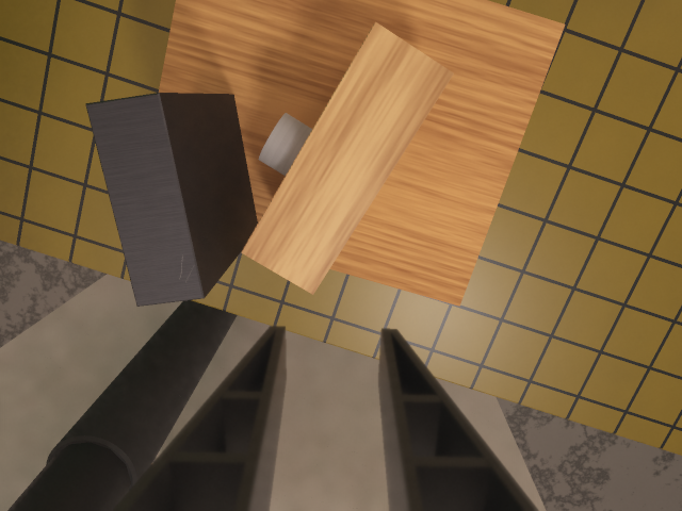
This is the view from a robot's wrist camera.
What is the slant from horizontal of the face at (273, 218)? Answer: 0 degrees
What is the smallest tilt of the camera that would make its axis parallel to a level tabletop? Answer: 74 degrees
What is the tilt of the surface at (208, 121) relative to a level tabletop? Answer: 90 degrees
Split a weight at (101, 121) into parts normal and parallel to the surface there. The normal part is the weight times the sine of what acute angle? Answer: 90 degrees
